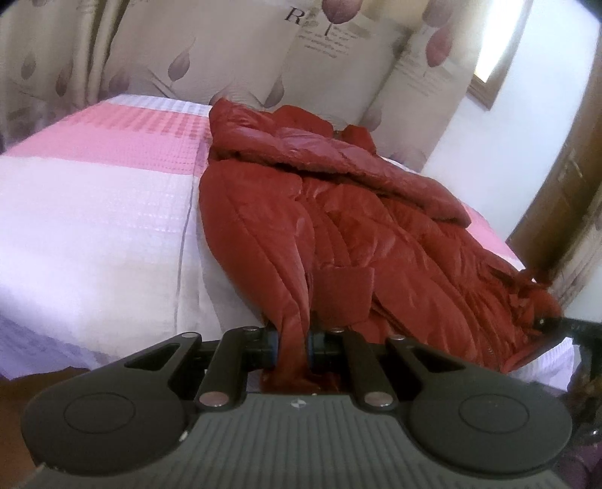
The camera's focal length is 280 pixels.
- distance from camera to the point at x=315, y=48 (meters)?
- 0.534m, roughly.
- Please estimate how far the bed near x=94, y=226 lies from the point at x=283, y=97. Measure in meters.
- About 0.563m apart.
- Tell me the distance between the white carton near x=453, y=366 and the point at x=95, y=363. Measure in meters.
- I can't find the white carton in this picture.
